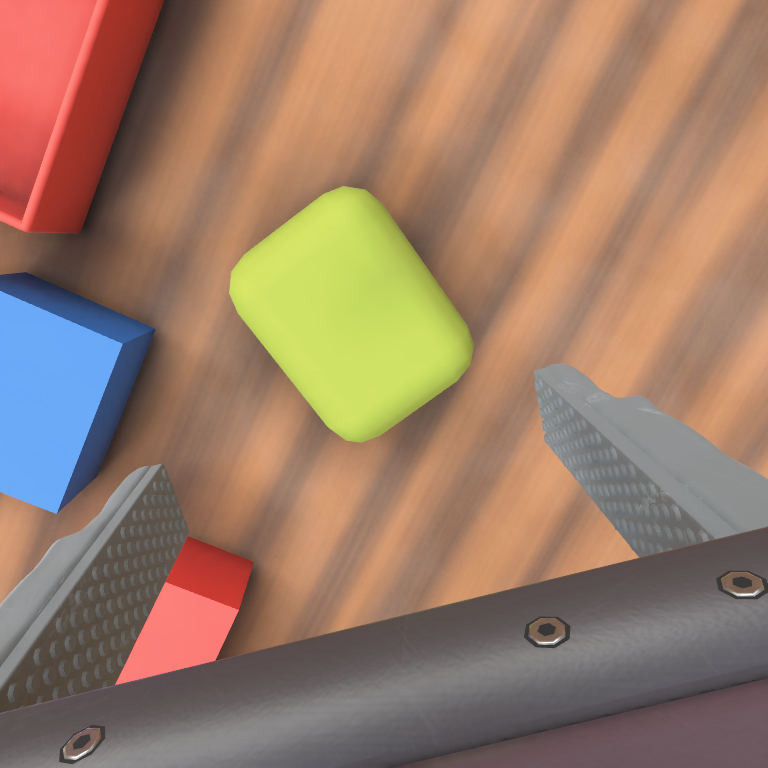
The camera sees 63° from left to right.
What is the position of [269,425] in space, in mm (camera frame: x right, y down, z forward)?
(-59, 21, 320)

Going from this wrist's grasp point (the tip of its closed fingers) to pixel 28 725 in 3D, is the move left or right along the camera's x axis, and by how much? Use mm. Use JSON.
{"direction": "left", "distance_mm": 33}

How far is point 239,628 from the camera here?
346 mm

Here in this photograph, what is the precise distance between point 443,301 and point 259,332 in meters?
0.08

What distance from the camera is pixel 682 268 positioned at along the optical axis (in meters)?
0.31

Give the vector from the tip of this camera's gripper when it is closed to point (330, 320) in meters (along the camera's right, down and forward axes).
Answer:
(-0.014, -0.047, 0.070)

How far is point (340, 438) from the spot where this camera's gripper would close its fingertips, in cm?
14.0

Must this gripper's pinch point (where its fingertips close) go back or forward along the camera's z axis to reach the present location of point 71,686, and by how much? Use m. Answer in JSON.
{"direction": "back", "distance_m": 0.071}

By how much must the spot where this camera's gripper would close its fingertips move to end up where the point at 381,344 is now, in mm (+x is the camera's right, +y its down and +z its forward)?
(7, -37, 74)

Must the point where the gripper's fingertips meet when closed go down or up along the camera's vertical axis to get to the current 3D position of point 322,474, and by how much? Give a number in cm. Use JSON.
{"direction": "down", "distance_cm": 2.7}

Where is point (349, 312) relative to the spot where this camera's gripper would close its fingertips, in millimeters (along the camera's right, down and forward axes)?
(-6, -50, 70)

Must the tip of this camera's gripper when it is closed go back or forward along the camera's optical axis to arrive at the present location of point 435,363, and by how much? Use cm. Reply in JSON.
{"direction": "forward", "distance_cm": 7.7}

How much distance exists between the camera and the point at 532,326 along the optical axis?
0.32 metres

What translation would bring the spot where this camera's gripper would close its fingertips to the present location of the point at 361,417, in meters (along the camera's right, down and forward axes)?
(-0.002, -0.006, 0.081)

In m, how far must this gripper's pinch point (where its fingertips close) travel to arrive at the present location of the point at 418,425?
0.14

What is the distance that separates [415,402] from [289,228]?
90 millimetres

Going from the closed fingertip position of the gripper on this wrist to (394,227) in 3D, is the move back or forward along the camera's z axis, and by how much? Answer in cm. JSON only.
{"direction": "forward", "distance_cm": 7.3}

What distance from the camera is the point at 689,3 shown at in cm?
28.5

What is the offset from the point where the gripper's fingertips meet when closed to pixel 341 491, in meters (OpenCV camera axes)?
(-0.015, 0.037, 0.146)

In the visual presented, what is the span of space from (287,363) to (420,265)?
7.0 cm
